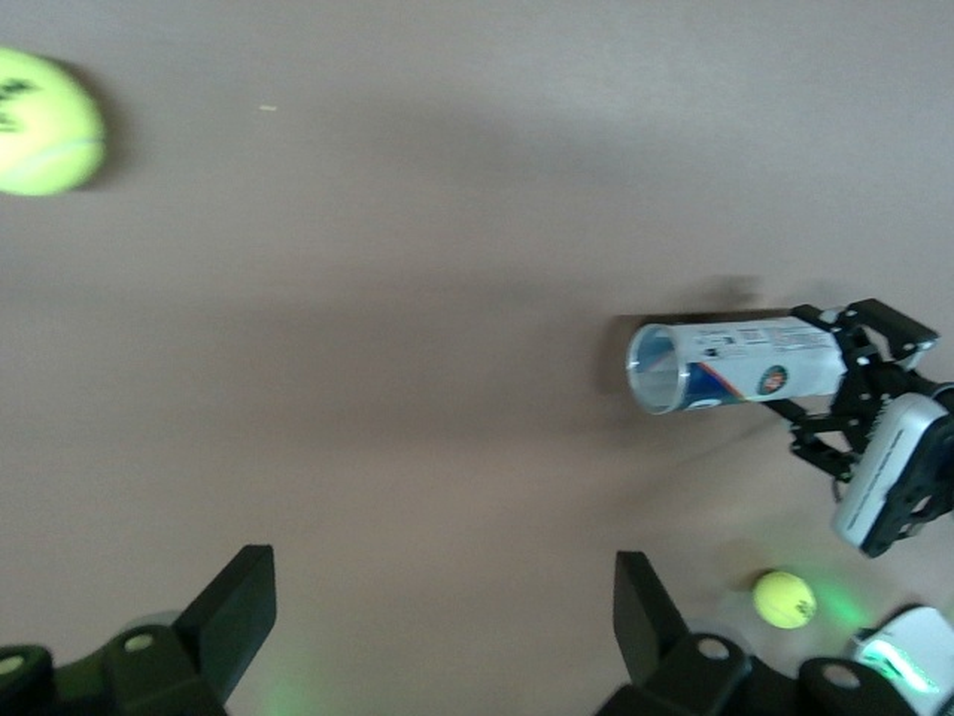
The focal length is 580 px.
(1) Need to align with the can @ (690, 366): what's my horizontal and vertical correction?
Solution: 6.5 inches to the right, 1.5 inches up
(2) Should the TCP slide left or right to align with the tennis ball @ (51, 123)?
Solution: Left
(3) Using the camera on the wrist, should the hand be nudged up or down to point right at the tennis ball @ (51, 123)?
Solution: Up
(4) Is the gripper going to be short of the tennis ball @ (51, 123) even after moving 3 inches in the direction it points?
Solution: Yep
